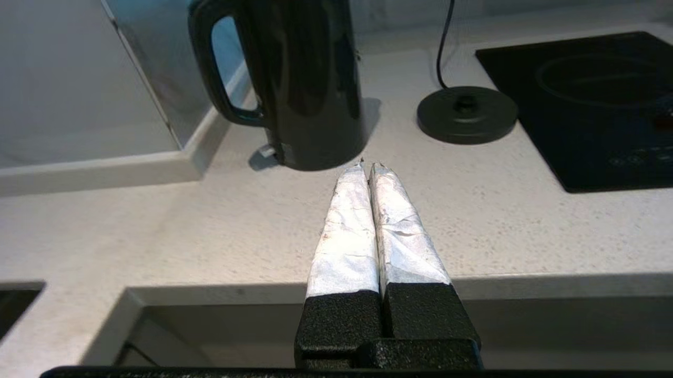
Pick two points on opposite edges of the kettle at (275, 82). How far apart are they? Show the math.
Physical span: about 16.9 cm
Opposite edges: (207, 91), (357, 72)
Apparent span = sqrt((357 - 207)^2 + (91 - 72)^2) = 151 px
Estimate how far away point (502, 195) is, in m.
0.382
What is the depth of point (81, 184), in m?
0.509
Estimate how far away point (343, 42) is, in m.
0.366
